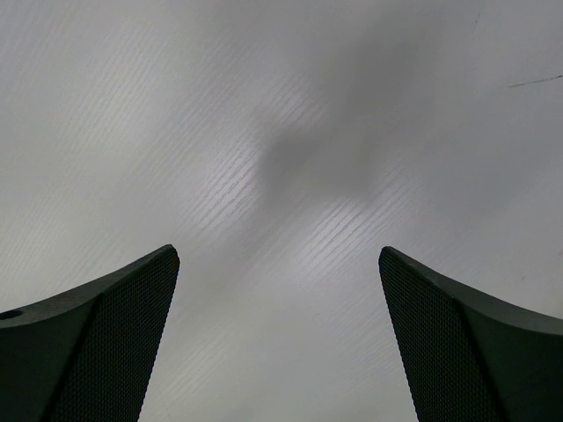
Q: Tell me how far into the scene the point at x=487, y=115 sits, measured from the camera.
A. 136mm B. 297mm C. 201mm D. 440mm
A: C
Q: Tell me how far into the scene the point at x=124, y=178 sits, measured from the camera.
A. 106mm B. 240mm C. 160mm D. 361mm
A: B
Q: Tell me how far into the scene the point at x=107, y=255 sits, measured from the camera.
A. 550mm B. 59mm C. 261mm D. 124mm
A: C
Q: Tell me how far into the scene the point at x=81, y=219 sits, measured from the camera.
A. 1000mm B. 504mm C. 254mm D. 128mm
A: C
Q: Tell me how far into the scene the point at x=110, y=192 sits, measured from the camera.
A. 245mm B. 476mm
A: A
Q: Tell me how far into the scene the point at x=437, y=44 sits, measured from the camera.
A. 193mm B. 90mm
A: A
